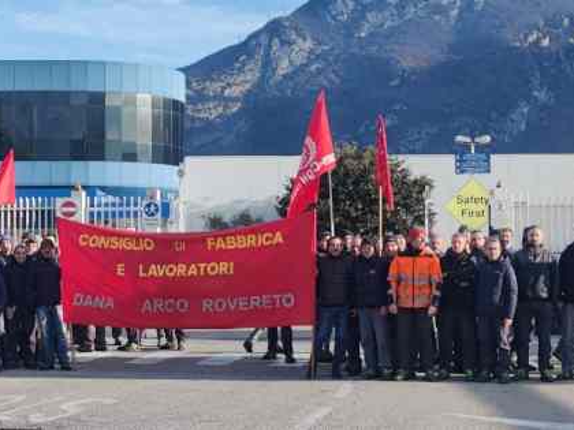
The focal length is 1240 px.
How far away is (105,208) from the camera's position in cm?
2411

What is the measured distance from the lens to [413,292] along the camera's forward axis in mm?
15189

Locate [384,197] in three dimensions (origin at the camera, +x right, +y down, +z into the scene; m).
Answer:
(2.32, -0.42, 29.37)

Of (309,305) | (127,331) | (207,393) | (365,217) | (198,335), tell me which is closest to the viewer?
(207,393)

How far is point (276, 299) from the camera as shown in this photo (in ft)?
52.5

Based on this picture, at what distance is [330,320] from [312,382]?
1364 mm

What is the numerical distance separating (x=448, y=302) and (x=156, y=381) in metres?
3.72

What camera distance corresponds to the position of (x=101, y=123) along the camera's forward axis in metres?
66.3

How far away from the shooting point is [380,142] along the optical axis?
21.6 meters

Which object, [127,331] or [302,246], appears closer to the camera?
[302,246]

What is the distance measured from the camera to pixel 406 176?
1402 inches

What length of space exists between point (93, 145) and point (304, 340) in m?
45.1

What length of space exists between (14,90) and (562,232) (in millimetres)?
36105

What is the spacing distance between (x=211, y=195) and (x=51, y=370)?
3326 cm

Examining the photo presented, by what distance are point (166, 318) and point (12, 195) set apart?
8.56 m

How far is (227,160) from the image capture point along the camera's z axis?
1958 inches

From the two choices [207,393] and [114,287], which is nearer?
[207,393]

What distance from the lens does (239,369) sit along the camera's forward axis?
54.1ft

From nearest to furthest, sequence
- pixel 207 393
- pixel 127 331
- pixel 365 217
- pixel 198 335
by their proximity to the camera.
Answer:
pixel 207 393 < pixel 127 331 < pixel 198 335 < pixel 365 217

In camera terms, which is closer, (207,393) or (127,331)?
(207,393)

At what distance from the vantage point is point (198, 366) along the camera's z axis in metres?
16.9

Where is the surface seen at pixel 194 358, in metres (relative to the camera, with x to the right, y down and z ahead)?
(-1.37, 2.13, 18.30)

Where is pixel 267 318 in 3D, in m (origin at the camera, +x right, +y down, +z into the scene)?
(-0.26, 1.35, 16.05)
